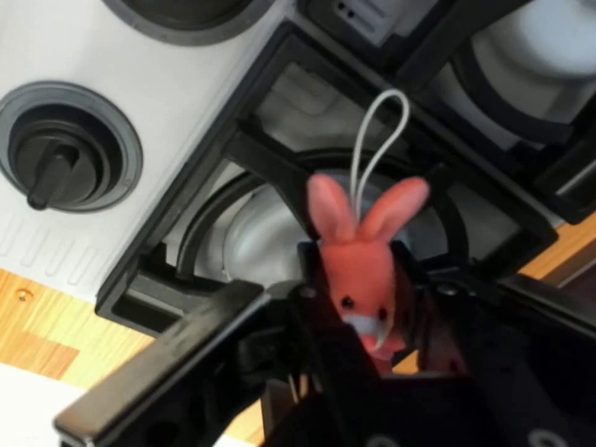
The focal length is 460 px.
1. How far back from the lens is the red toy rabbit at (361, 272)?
6 inches.
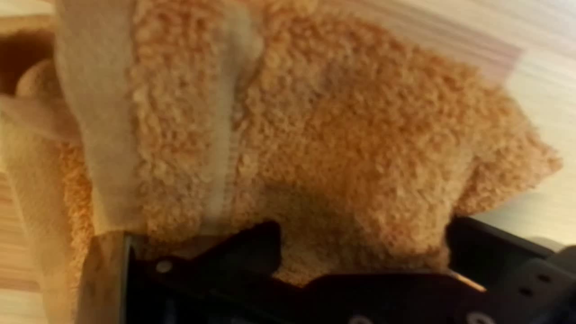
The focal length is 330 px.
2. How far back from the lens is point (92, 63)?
4 inches.
